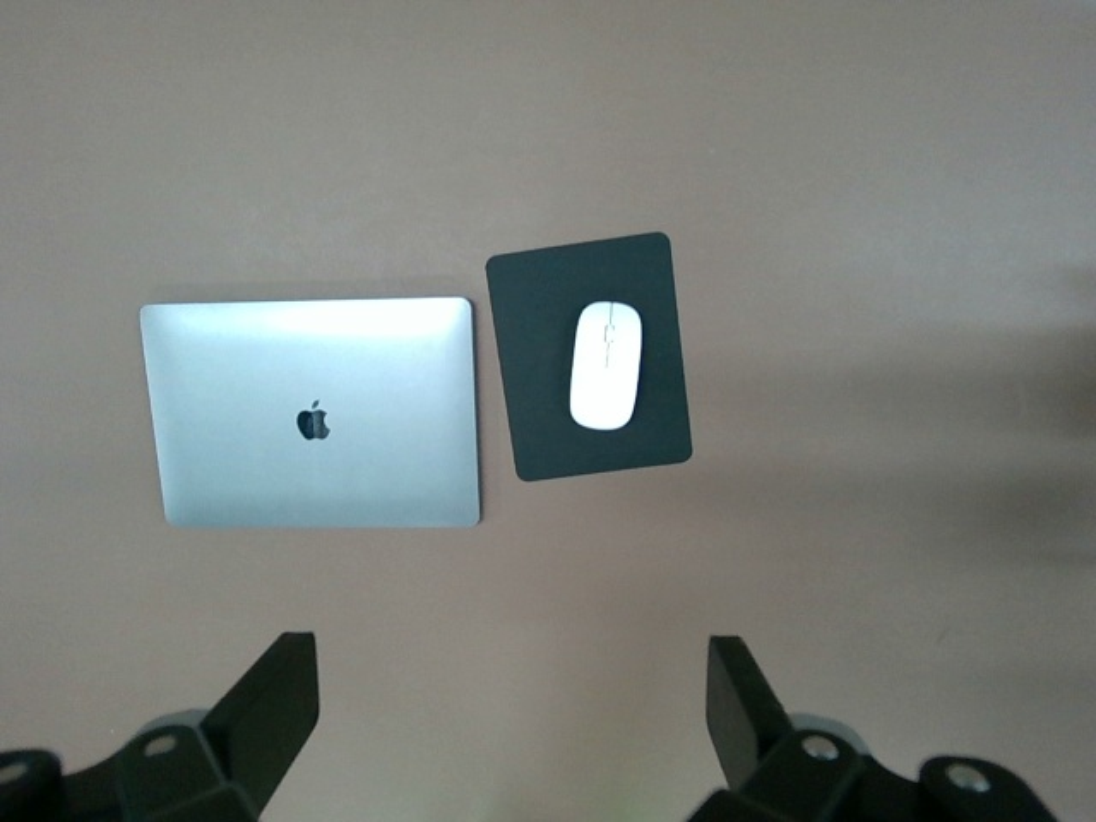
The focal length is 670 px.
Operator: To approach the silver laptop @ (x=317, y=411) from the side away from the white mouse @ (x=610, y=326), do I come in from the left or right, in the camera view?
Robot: left
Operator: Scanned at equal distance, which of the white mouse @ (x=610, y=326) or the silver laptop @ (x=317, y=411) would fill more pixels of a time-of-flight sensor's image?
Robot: the silver laptop
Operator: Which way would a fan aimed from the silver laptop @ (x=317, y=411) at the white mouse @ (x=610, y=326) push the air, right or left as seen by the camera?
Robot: right
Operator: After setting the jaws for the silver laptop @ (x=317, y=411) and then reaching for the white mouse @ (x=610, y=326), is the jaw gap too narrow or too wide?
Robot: too wide
